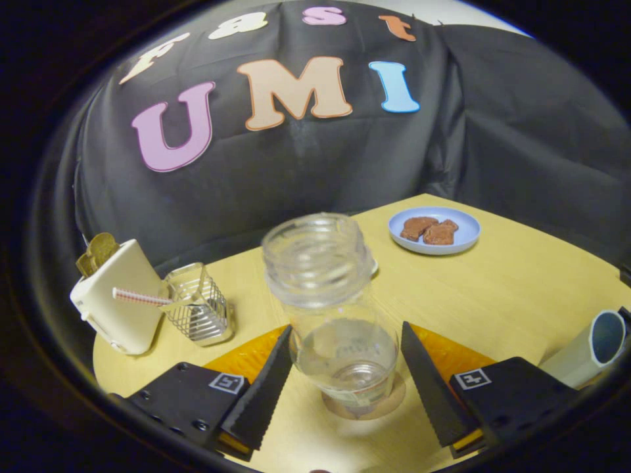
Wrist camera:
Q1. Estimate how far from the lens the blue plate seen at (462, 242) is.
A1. It's 0.336 m away.

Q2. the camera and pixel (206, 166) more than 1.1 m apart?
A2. nope

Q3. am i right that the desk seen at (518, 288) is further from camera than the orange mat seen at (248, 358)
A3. yep

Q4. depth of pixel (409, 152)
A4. I'd estimate 0.643 m.

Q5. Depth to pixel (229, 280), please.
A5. Pixel (229, 280) sits about 0.361 m away.

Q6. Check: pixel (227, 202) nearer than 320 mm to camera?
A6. nope

